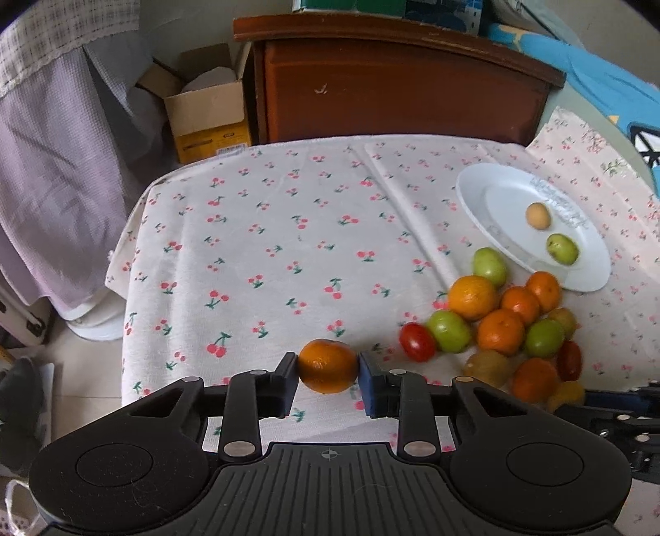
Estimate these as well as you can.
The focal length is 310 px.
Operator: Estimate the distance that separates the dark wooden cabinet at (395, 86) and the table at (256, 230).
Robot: roughly 255 mm
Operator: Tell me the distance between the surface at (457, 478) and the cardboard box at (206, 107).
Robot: Roughly 509 mm in a straight line.
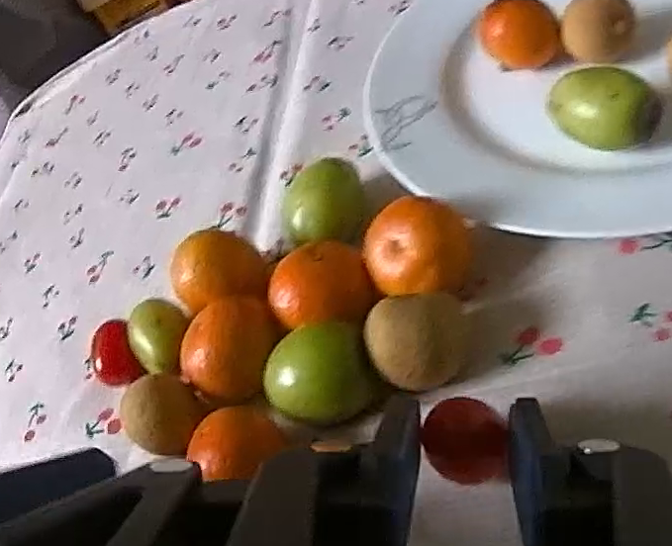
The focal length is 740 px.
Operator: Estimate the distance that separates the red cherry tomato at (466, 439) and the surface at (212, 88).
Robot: roughly 293 mm
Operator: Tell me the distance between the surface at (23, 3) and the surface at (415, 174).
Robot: Roughly 511 mm in a straight line.
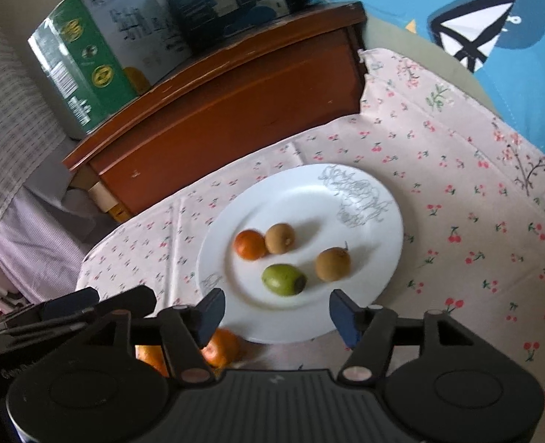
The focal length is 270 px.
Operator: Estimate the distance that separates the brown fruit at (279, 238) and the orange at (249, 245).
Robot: roughly 30 mm
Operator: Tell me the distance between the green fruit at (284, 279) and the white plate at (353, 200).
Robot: Roughly 111 mm in a straight line.
